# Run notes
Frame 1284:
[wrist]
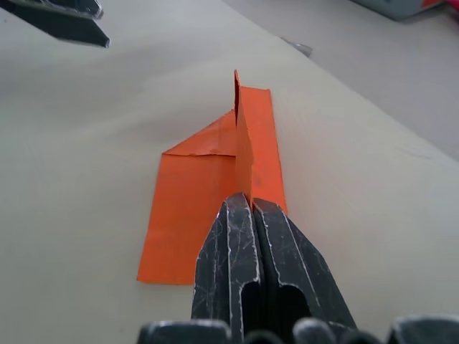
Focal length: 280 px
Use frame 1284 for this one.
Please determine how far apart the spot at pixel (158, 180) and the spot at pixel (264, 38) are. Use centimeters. 21.5 centimetres
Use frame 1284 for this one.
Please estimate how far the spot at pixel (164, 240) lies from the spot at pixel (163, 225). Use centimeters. 0.8 centimetres
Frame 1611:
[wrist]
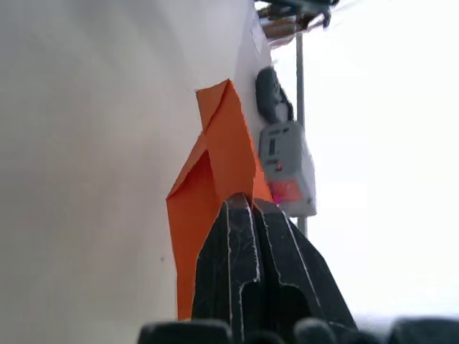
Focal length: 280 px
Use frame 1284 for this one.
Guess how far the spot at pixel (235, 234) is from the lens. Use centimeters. 6.9 centimetres
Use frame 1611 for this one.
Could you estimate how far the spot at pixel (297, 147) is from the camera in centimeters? 47.9 centimetres
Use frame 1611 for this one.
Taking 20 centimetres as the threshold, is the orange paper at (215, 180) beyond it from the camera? no
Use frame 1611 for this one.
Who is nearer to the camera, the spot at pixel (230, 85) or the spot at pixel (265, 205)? the spot at pixel (265, 205)
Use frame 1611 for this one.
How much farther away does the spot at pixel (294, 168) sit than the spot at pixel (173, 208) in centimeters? 33.1 centimetres
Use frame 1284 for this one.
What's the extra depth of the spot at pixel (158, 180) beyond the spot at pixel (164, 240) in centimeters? 2.6 centimetres
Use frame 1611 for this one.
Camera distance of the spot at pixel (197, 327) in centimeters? 4.6 centimetres
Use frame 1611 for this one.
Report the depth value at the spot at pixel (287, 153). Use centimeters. 47.8 centimetres
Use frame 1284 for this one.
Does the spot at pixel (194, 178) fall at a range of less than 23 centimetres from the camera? yes
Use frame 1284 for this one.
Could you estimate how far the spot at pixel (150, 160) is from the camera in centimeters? 17.8 centimetres
